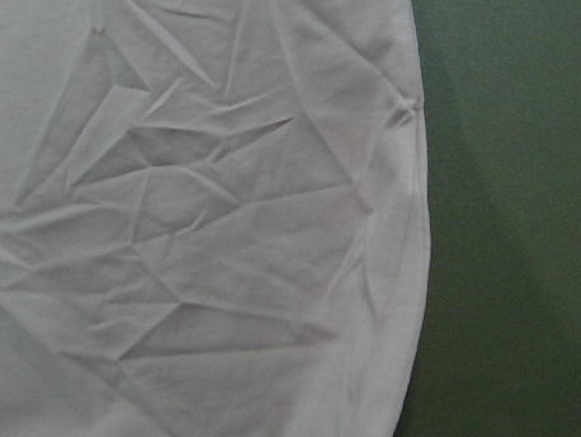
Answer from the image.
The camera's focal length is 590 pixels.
- dist the spot at pixel (386,149) to the spot at pixel (119,297) in centimeters? Just the number.
= 11.2
- Give me the depth of the spot at pixel (296,424). Give it in centimeters. Just the number.
= 20.9
- How far from the camera would you say the spot at pixel (64,184) is in centimeters? Just the number.
= 22.5
